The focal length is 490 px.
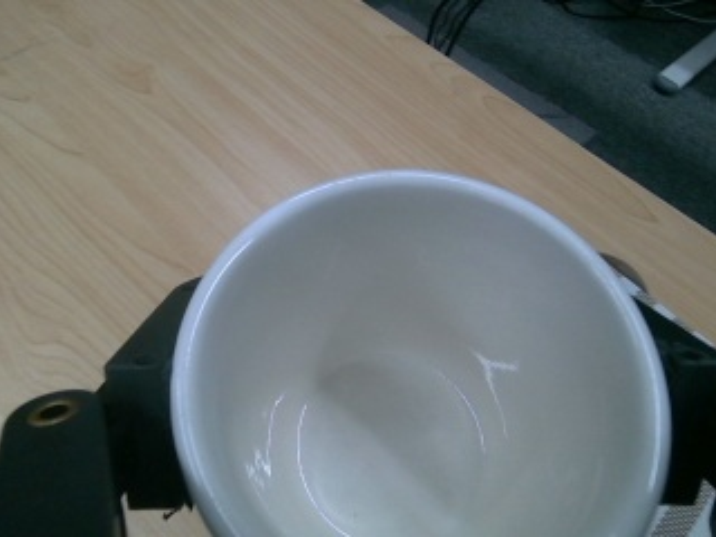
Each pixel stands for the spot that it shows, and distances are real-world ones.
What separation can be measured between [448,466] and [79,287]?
0.230 m

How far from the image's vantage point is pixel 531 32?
149.4 centimetres

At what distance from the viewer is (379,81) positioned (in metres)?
0.345

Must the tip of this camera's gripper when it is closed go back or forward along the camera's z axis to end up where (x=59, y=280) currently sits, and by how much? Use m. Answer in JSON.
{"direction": "forward", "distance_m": 0.141}

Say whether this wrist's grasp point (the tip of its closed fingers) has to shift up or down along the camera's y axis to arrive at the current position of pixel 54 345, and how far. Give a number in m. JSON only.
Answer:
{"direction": "down", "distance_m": 0.032}

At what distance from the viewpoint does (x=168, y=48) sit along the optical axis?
0.347m

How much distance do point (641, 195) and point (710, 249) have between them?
0.050 meters

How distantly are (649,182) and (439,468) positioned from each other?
1.378m

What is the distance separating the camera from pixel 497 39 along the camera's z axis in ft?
4.812

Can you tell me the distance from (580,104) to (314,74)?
1241 mm

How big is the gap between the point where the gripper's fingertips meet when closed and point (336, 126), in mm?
233

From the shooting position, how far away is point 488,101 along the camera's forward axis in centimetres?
34.3

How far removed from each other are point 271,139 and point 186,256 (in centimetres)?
9.7

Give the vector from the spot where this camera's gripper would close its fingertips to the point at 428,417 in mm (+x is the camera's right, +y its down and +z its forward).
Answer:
(8, 23, -15)

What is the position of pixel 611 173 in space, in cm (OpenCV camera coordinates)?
(16.6, -6.2, 32.0)

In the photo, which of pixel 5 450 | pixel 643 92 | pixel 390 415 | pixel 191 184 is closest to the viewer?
pixel 5 450

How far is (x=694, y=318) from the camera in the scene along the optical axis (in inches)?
10.67

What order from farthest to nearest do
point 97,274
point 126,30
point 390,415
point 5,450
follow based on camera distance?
point 126,30, point 97,274, point 390,415, point 5,450

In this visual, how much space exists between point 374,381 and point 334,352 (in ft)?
0.038

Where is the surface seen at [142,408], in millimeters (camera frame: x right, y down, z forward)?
(-31, 20, 68)

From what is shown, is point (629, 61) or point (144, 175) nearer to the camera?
point (144, 175)

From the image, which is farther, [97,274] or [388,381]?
[97,274]

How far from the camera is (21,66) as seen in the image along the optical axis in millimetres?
328

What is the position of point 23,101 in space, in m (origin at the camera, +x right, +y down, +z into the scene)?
(-0.220, -0.110, 0.313)

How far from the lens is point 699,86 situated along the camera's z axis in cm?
143.0

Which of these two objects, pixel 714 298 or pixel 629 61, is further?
pixel 629 61

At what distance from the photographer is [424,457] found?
95mm
